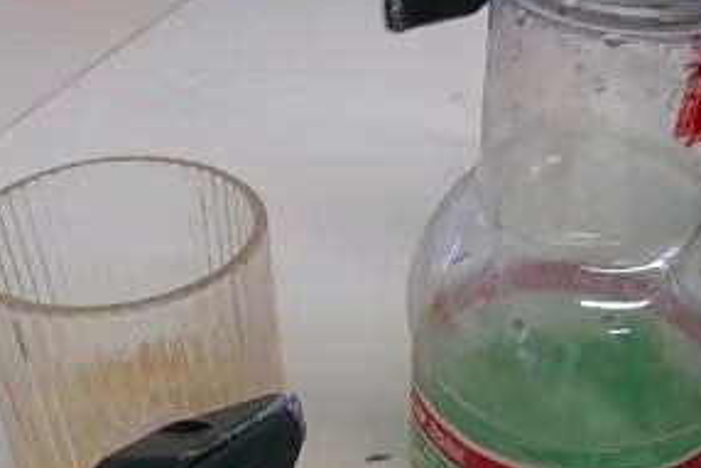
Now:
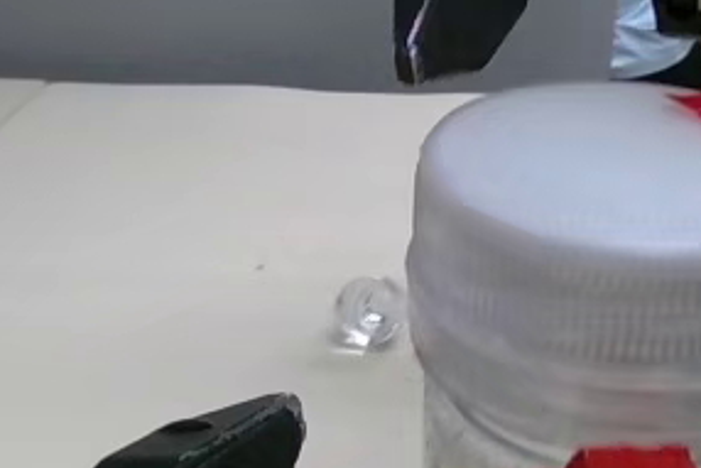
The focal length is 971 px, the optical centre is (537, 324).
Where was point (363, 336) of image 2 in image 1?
hidden
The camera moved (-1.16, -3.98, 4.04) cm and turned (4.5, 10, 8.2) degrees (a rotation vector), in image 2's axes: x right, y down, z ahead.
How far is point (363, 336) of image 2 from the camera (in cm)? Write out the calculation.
In image 1: hidden, so can't triangulate
Depth ≈ 40.3 cm
